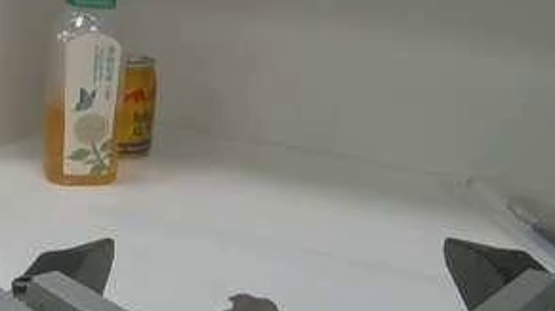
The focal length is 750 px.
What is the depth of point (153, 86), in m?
0.708
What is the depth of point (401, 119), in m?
0.770
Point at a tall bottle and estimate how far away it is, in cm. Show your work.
Location: (84, 58)
Opposite edges: (50, 57), (121, 62)
Size in pixels = √((121 - 50)² + (62 - 57)²) = 71 px
Real size ≈ 5.6 cm
Depth = focal length × real size / size in pixels = 750 × 5.6 / 71 = 59.2 cm
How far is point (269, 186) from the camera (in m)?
0.678
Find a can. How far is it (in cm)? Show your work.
Location: (136, 119)
Opposite edges: (132, 154), (143, 56)
Size in pixels = √((143 - 132)² + (154 - 56)²) = 99 px
Real size ≈ 9.3 cm
Depth = focal length × real size / size in pixels = 750 × 9.3 / 99 = 70.5 cm
